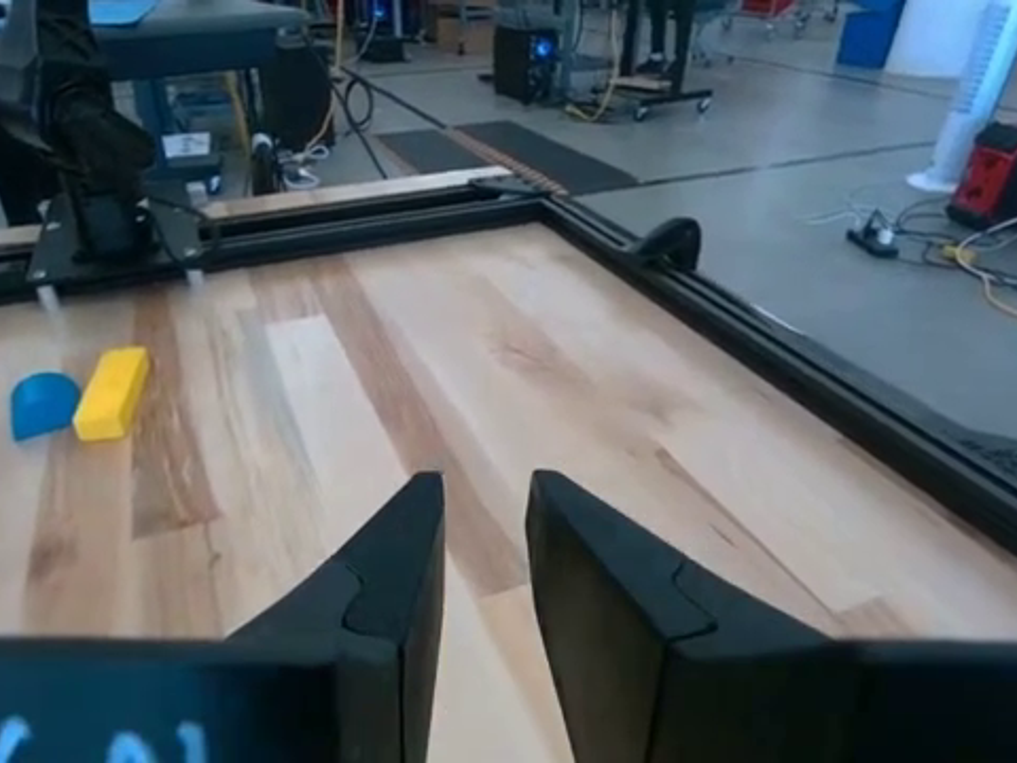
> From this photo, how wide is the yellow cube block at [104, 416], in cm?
3.0 cm
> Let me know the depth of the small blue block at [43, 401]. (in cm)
38.1 cm
